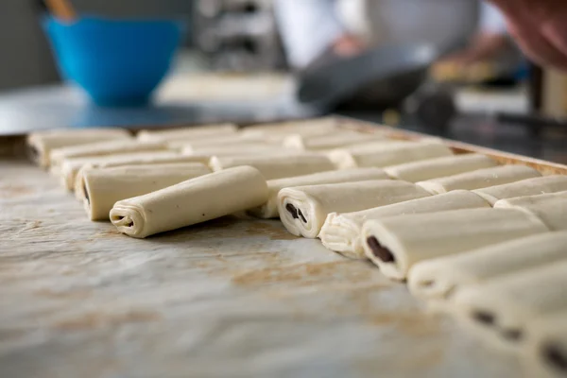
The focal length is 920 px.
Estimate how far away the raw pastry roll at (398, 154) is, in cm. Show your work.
Edges: (330, 159), (450, 148)
Real span ≈ 9.0 cm
Span in the image = √((450 - 330)² + (159 - 148)²) = 121 px
Depth = focal length · real span / span in the image = 920 · 9.0 / 121 = 68.4 cm
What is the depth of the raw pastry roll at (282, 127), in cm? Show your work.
Edges: (240, 133), (336, 122)
Real span ≈ 9.0 cm
Span in the image = √((336 - 240)² + (133 - 122)²) = 97 px
Depth = focal length · real span / span in the image = 920 · 9.0 / 97 = 85.4 cm
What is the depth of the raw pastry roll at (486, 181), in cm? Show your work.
Edges: (425, 188), (534, 168)
Real span ≈ 7.4 cm
Span in the image = √((534 - 425)² + (188 - 168)²) = 111 px
Depth = focal length · real span / span in the image = 920 · 7.4 / 111 = 61.3 cm
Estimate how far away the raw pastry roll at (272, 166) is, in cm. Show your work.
Edges: (212, 169), (333, 164)
Real span ≈ 8.7 cm
Span in the image = √((333 - 212)² + (169 - 164)²) = 121 px
Depth = focal length · real span / span in the image = 920 · 8.7 / 121 = 66.1 cm
